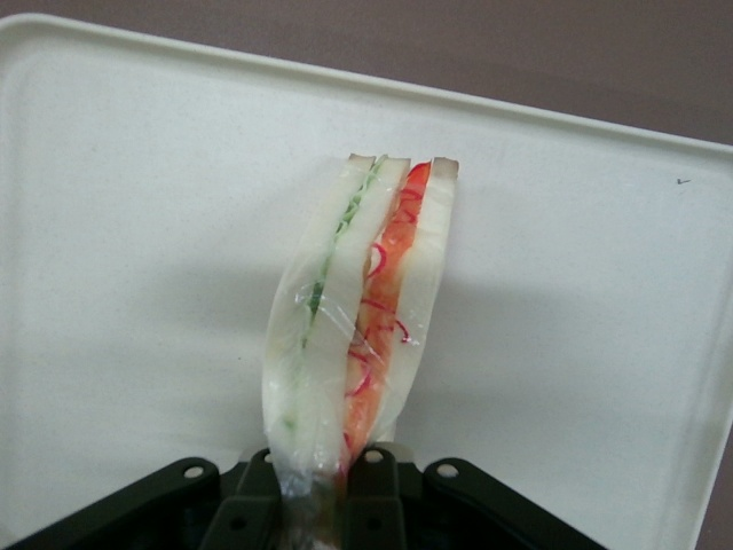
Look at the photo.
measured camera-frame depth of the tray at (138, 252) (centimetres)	20
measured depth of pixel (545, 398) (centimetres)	23
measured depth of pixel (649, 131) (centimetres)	21
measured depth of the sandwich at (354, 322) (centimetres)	13
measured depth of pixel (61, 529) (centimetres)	9
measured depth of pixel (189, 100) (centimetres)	20
